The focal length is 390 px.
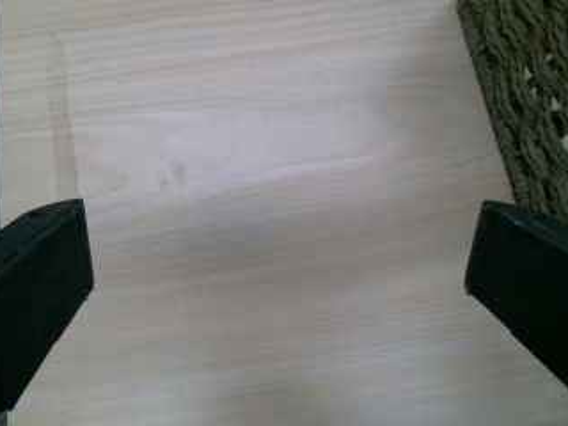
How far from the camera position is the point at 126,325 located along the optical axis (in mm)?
161

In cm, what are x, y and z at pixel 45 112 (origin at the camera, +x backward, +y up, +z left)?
(-17.5, 4.8, 11.5)

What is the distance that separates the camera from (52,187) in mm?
169

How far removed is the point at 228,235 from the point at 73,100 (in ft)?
0.329

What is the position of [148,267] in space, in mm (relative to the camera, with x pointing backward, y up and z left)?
(-166, -24, 60)

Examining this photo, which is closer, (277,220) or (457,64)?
(277,220)

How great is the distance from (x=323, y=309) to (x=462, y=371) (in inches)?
2.49

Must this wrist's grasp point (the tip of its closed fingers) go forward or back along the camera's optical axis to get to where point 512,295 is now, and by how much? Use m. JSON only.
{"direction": "back", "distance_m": 0.027}

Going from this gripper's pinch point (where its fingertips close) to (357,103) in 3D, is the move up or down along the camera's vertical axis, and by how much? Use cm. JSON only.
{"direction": "up", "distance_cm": 5.4}

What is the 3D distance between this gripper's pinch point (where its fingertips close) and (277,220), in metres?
0.062

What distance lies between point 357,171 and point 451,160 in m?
0.044

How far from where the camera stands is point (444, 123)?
0.188 m

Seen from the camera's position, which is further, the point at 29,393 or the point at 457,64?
the point at 457,64

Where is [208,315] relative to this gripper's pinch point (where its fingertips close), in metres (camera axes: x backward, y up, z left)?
(-0.052, -0.042, 0.033)

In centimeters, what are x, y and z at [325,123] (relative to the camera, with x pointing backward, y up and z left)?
(-18.4, 4.2, -1.9)

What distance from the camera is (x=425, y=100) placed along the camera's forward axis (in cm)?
19.0

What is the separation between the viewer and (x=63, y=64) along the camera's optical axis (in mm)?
181

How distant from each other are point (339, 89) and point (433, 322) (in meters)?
0.114

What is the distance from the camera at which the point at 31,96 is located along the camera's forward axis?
17.6 cm

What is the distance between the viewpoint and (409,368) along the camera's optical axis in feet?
0.547

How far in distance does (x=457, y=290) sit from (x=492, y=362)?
0.108 ft

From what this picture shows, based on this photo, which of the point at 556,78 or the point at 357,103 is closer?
the point at 556,78

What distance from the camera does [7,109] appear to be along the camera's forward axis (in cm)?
17.5

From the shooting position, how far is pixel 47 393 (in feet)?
0.503
